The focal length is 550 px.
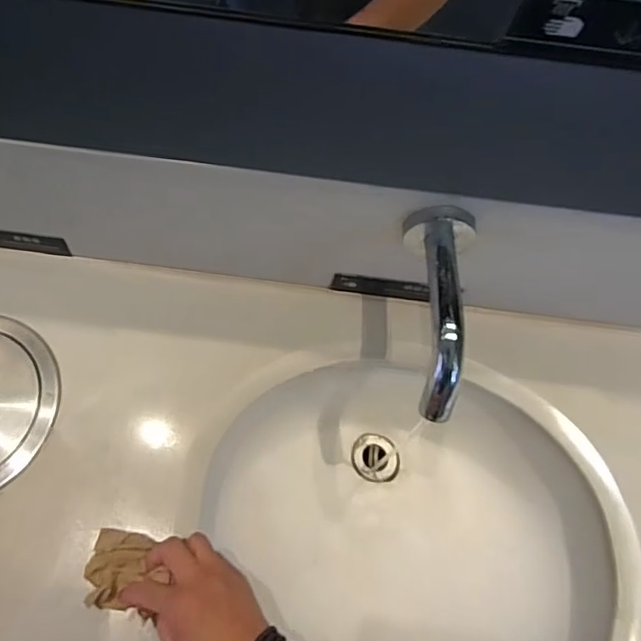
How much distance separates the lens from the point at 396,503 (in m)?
0.729

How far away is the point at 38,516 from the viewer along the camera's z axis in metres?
0.516

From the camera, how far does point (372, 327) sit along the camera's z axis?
25.90 inches

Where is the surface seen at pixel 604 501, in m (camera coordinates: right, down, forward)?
(0.278, 0.175, 0.627)

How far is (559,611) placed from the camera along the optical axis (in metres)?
0.642

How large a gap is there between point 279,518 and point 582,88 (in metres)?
0.629

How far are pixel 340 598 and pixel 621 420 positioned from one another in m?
0.380

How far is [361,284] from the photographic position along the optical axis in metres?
0.653

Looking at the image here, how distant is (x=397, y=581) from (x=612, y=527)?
22.9 centimetres

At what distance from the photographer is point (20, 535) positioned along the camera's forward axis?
508 millimetres

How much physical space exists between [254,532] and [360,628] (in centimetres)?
14.4

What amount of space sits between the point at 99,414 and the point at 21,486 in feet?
0.315

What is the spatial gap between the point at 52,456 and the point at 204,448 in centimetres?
15.2

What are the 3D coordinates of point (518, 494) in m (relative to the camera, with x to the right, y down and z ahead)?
(0.219, 0.193, 0.699)

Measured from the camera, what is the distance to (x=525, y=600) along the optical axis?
0.658m

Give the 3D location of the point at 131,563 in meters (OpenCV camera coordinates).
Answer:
(-0.173, 0.211, 0.497)

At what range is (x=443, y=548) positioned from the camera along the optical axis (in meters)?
0.701

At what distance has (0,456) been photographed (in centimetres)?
52.5
